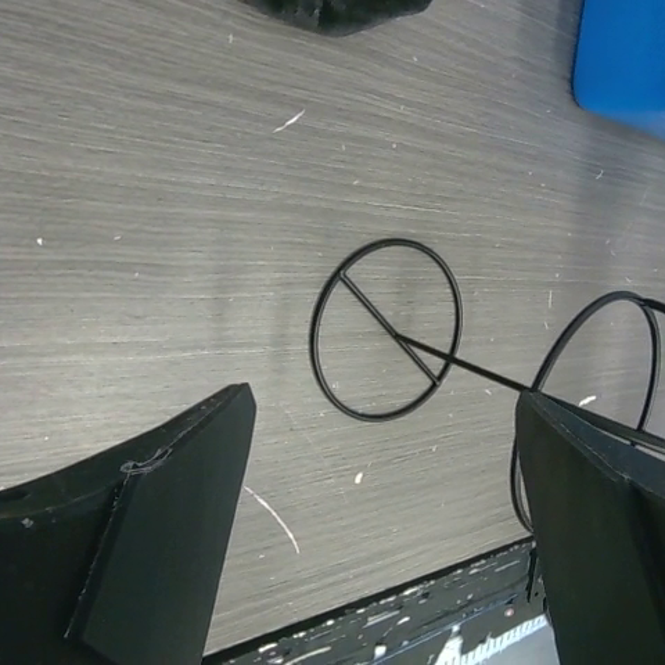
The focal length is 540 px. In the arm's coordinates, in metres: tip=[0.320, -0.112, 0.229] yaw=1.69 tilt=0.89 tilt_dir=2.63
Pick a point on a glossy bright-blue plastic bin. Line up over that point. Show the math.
Glossy bright-blue plastic bin: pixel (642, 47)
Where the gripper would land: (169, 301)
Gap right in the image ≈ 0.341 m
Gap up in the image ≈ 0.184 m
Image right, in the arm's axes = (cos(yaw), sin(yaw)) = (cos(1.69), sin(1.69)) = (-0.119, 0.993)
Image up, in the arm's axes = (-sin(yaw), cos(yaw)) = (-0.993, -0.119)
Move = gap right * image right + gap up * image up = 0.341 * (-0.119, 0.993) + 0.184 * (-0.993, -0.119) = (-0.223, 0.317) m
New position = tip + move = (0.320, -0.112) + (-0.223, 0.317) = (0.097, 0.205) m
Distance to move = sqrt((-0.223)^2 + 0.317^2) = 0.388 m
Lined up before the move (within 0.02 m)? 0.388 >= 0.02, so no
